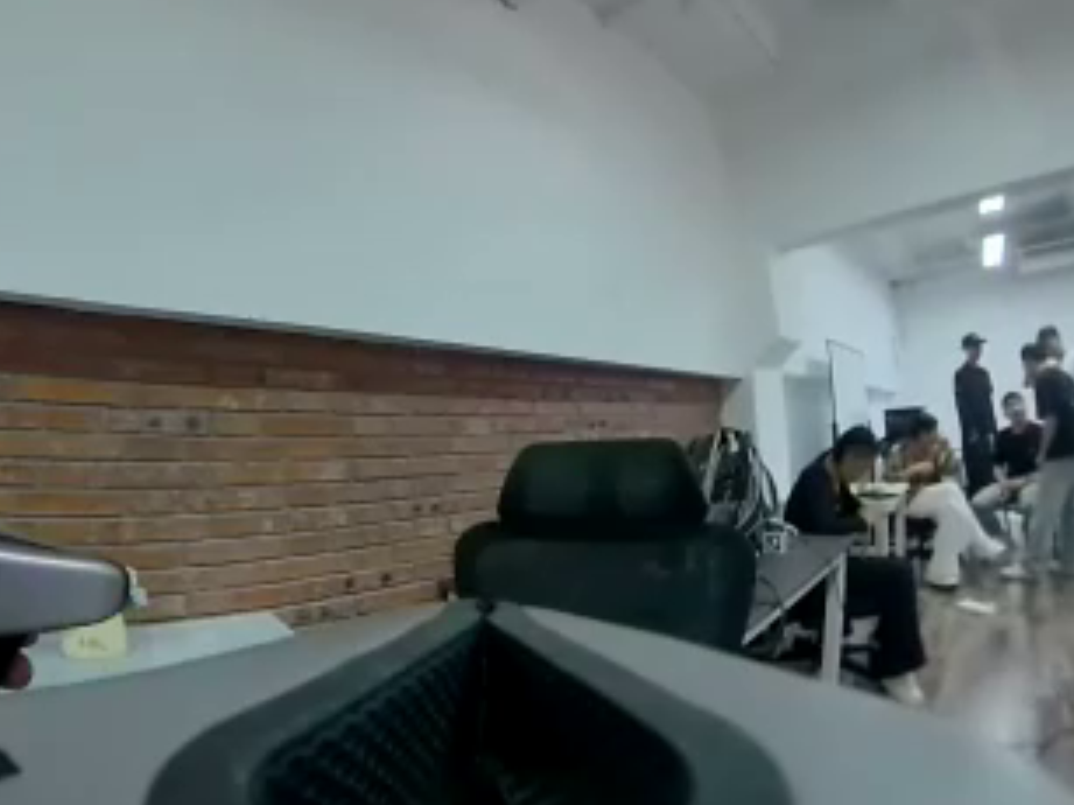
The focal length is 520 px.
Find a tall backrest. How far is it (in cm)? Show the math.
Position in the image: (603, 530)
Opposite edges: (496, 505), (754, 556)
Apparent size = √((754 - 496)² + (556 - 505)²) = 263 px
Real size ≈ 44.2 cm
Distance from the camera = focal length · real size / apparent size = 520 · 44.2 / 263 = 87.4 cm
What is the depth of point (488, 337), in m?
1.470
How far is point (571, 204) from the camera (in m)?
1.794
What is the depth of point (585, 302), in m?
1.767
